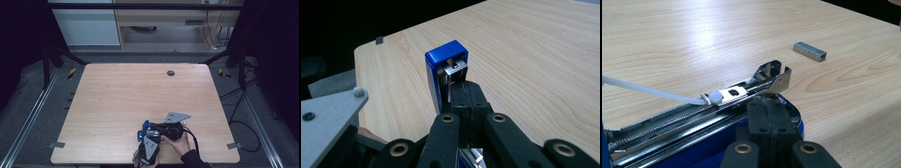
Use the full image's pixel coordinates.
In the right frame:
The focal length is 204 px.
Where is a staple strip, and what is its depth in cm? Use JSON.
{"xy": [810, 51], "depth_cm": 21.8}
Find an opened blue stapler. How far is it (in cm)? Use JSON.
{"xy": [685, 129], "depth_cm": 9.9}
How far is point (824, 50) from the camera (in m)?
0.240
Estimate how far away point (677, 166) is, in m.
0.085
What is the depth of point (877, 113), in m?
0.155
